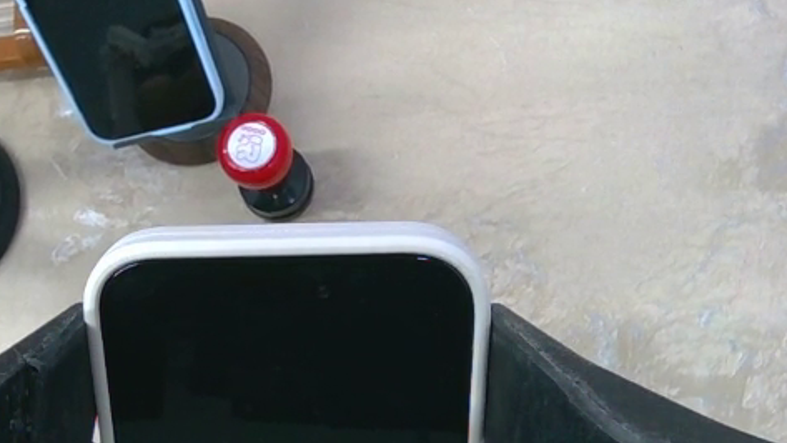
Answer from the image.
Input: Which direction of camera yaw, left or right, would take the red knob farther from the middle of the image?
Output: right
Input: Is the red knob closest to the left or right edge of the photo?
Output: left
